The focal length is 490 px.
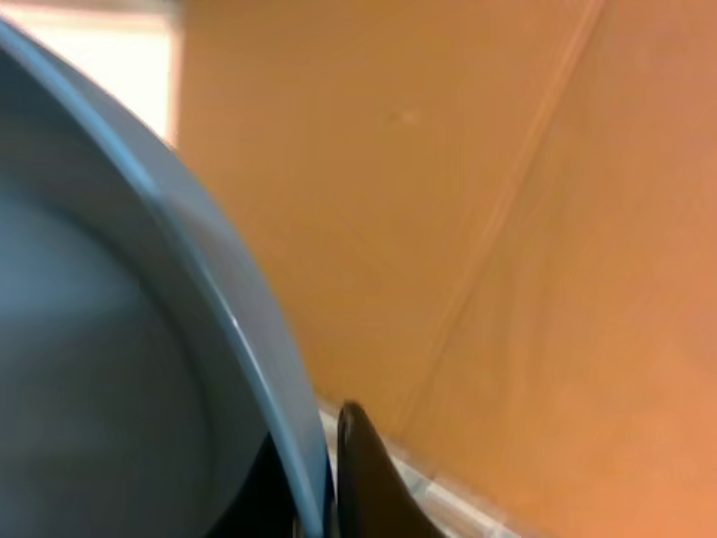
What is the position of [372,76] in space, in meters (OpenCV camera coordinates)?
(0.013, -0.177, 0.447)

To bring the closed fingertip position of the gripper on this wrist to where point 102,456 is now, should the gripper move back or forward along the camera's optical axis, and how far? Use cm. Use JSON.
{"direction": "forward", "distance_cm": 4.2}

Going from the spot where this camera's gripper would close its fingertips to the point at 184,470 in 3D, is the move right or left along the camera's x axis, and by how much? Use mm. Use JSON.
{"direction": "left", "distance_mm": 42}

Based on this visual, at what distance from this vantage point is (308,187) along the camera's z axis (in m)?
0.531

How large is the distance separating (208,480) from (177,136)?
556 mm

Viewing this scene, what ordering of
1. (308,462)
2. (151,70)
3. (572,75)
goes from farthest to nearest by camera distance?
(151,70) > (572,75) > (308,462)

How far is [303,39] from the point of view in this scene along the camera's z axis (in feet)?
1.529

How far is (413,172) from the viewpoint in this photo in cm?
46.3

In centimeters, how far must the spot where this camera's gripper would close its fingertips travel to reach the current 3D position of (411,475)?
39.8

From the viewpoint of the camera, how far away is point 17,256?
0.428 ft

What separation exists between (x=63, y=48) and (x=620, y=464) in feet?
2.188

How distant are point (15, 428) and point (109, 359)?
3.8 cm

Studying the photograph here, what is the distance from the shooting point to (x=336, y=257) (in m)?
0.547

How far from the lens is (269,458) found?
7.1cm

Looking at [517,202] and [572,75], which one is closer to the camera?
[572,75]

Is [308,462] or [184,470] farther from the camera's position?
[184,470]

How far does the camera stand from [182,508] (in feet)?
0.436

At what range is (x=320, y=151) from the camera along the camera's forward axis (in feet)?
1.657

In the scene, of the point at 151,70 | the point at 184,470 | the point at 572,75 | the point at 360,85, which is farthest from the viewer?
the point at 151,70

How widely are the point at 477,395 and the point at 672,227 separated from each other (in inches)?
9.57

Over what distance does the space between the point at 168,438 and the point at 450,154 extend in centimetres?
36.6

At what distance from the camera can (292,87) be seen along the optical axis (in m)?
0.493

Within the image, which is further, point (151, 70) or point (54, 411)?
point (151, 70)

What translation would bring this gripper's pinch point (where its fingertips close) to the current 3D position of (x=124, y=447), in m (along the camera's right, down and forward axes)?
(-0.061, 0.018, 0.042)

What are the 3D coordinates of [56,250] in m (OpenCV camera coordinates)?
(-0.085, -0.005, 0.130)

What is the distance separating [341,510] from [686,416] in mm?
471

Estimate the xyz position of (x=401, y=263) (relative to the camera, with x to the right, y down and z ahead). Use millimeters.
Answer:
(43, -6, 508)
